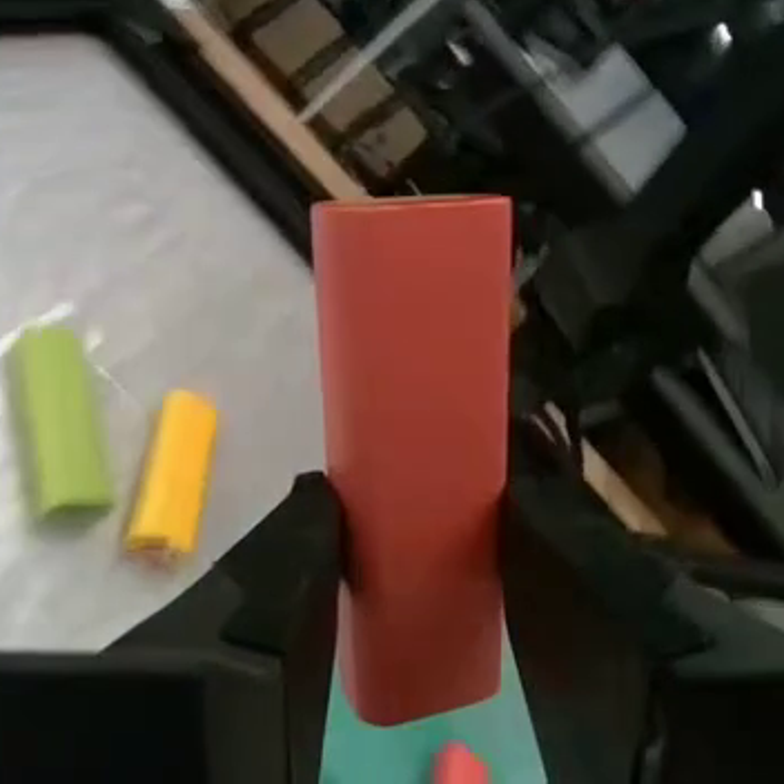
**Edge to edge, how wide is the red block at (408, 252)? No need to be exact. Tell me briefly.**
About 2 centimetres, judging by the image.

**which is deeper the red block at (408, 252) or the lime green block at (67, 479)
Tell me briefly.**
Probably the lime green block.

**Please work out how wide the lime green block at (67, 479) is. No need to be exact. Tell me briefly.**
3 centimetres, roughly.

